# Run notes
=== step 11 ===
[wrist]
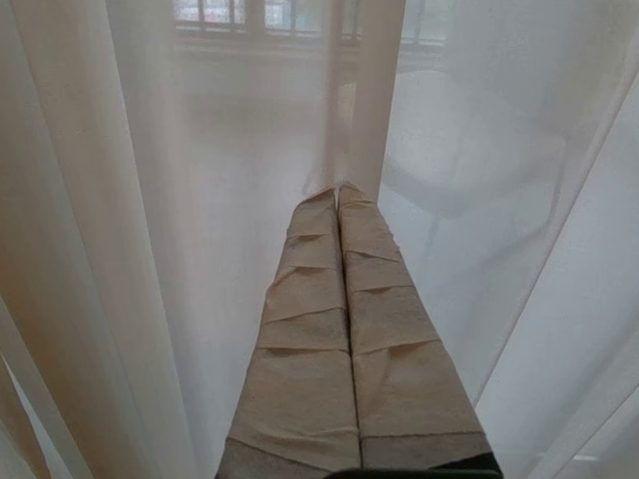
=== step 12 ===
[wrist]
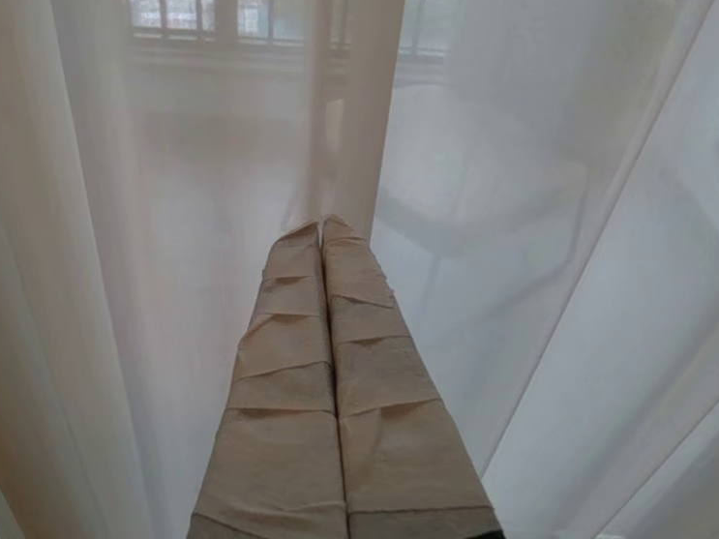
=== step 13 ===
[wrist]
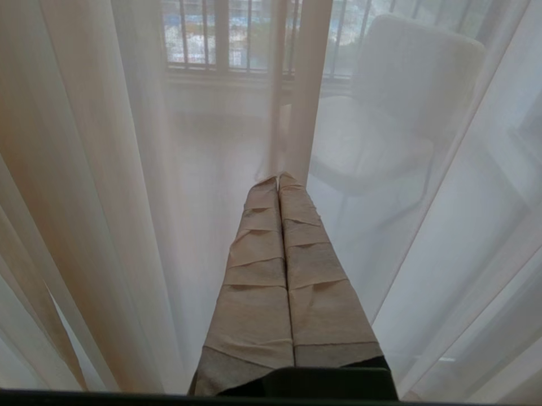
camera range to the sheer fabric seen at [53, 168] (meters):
0.381
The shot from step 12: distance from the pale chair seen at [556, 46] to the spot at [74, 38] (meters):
0.255
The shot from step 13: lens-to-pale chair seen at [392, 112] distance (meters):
0.376
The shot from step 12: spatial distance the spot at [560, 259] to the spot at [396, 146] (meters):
0.154
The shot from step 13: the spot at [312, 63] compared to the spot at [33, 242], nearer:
spot at [312, 63]
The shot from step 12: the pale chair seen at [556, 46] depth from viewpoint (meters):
0.349
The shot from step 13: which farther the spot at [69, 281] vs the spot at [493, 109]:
spot at [69, 281]
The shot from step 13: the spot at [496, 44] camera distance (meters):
0.339
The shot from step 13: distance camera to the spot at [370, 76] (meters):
0.351
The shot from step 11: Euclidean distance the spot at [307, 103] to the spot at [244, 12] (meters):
0.069
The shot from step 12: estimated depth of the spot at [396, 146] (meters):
0.386
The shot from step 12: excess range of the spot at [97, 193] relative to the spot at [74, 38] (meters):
0.065
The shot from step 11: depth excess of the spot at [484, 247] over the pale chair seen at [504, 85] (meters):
0.100
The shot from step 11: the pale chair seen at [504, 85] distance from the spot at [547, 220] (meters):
0.129
